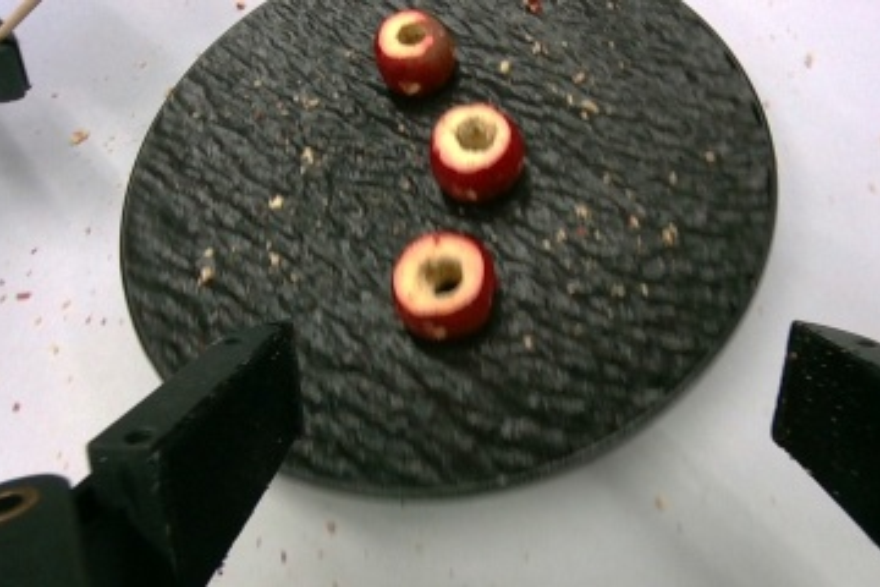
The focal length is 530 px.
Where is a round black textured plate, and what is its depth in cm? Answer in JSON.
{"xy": [282, 199], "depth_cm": 18.6}
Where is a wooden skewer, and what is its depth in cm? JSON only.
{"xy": [1, 33], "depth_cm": 17.4}
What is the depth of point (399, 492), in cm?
13.3
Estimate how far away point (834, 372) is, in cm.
8.0
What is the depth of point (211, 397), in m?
0.07
